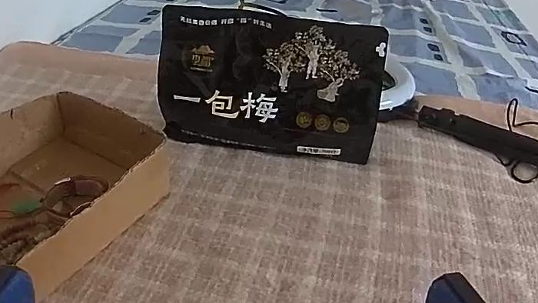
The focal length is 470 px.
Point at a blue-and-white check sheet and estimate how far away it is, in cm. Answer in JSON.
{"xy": [462, 43], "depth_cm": 87.7}
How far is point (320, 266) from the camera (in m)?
0.378
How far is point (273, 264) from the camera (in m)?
0.380
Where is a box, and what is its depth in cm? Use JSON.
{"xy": [57, 136], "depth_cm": 51.1}
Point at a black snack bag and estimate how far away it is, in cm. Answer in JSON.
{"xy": [249, 78], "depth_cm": 49.1}
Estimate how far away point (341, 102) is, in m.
0.476
